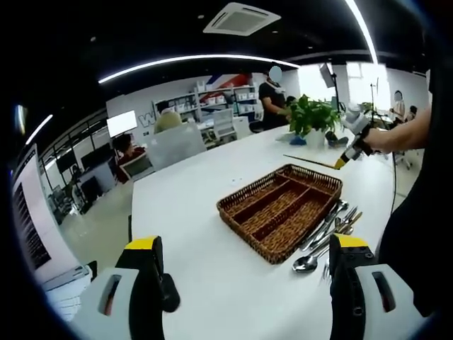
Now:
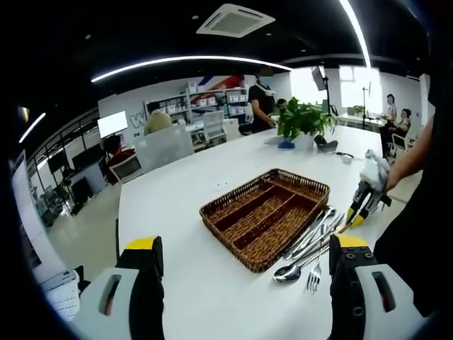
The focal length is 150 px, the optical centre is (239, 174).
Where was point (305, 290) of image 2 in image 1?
[321, 280]
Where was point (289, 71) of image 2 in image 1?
[297, 69]
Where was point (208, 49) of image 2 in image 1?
[215, 48]
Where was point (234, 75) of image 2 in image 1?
[242, 73]
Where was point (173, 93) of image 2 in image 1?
[181, 93]
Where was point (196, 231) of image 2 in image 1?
[212, 225]
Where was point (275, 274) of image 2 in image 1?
[294, 264]
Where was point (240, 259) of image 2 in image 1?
[258, 251]
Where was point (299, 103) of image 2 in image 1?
[309, 100]
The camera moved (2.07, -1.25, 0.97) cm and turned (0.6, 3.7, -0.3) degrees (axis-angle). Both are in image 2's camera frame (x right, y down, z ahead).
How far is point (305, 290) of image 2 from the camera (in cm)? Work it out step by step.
Same point in image 1: (321, 280)
Lens distortion: too large to triangulate
Estimated depth ≈ 21.0 cm
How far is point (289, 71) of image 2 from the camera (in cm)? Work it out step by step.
Same point in image 1: (297, 69)
Lens distortion: too large to triangulate
Estimated depth ≈ 472.2 cm
